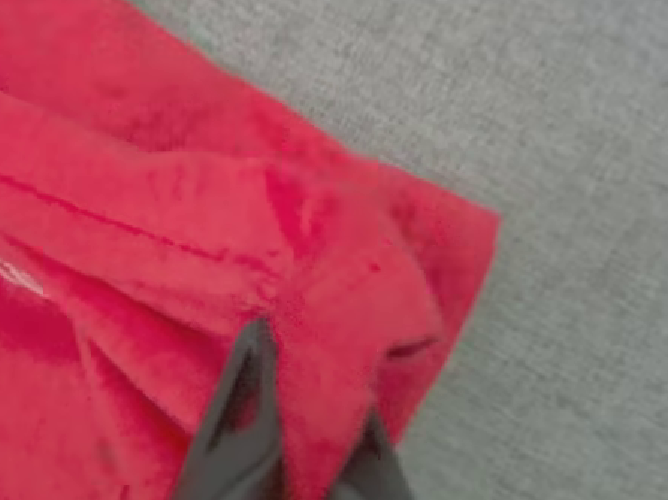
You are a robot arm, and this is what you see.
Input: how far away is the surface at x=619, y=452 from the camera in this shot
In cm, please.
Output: 15.8
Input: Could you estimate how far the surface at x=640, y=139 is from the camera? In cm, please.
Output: 16.2
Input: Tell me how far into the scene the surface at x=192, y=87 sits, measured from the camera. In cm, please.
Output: 15.4
